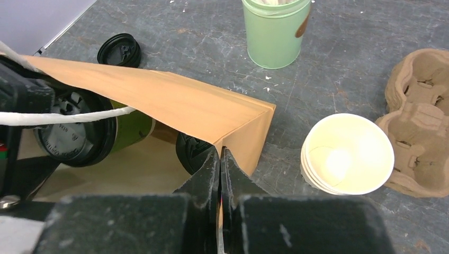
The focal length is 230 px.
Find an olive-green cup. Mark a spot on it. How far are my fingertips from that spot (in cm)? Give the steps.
Where the fingertips would meet: at (220, 153), depth ≈ 15.0 cm
Olive-green cup: at (275, 22), depth ≈ 33.4 cm
Ahead = object depth - fingertip depth = 33.4 - 15.0 = 18.4 cm
Right of the fingertips ≈ 7.7 cm
Down from the fingertips ≈ -17.1 cm
Total distance = sqrt(ahead^2 + right^2 + down^2) = sqrt(18.4^2 + 7.7^2 + (-17.1)^2) = 26.3 cm
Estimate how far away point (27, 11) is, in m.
0.570
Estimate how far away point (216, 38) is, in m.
0.498
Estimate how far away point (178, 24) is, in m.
0.528
